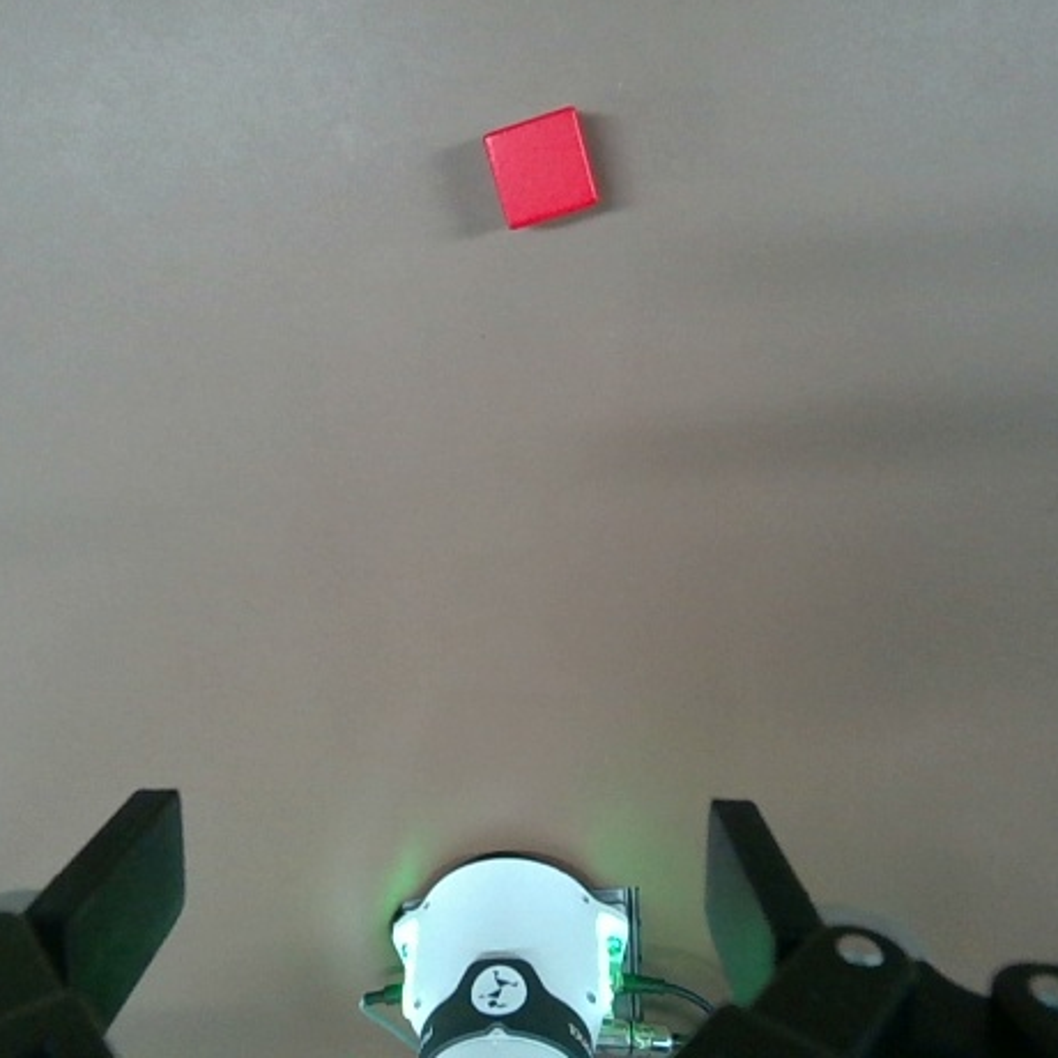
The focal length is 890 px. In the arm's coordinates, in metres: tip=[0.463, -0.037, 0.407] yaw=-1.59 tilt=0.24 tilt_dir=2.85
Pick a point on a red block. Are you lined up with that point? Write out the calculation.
Red block: pixel (537, 155)
Where the gripper would land: (526, 407)
Gap right in the image ≈ 0.009 m
Gap up in the image ≈ 0.144 m
Image right, in the arm's axes = (cos(yaw), sin(yaw)) = (cos(-1.59), sin(-1.59)) = (-0.019, -1.000)
Image up, in the arm's axes = (-sin(yaw), cos(yaw)) = (1.000, -0.019)
Move = gap right · image right + gap up · image up = 0.009 · (-0.019, -1.000) + 0.144 · (1.000, -0.019) = (0.144, -0.012) m
New position = tip + move = (0.463, -0.037) + (0.144, -0.012) = (0.607, -0.049) m
Length of the move = √(0.144² + (-0.012)²) = 0.144 m
Lined up (within 0.02 m)? 0.144 ≥ 0.02, so no
